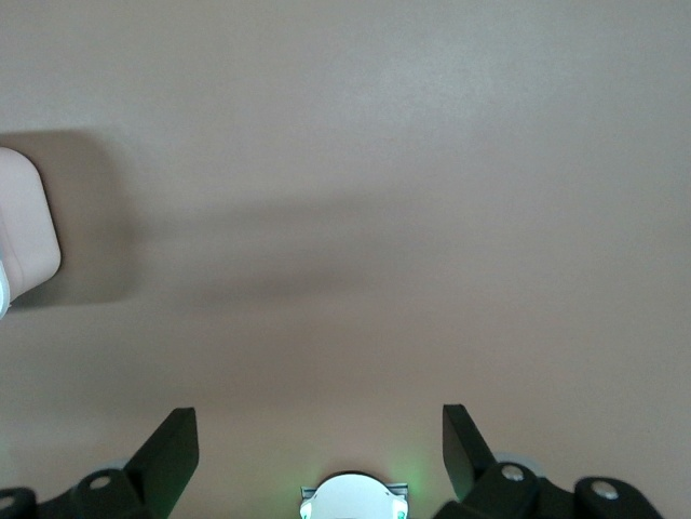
**Camera distance of the surface at (328, 420), in centimetres?**
69.2 cm.

**Of the surface at (229, 454) and the surface at (280, 48), which has the smaller depth?**
The surface at (280, 48).

**Work out how far the surface at (587, 461) is from the camera's viewpoint. Give it in centimetres.**
69.0 cm.

**camera to the surface at (49, 43) distance pls
Give it in centimetres.**
54.4 cm.

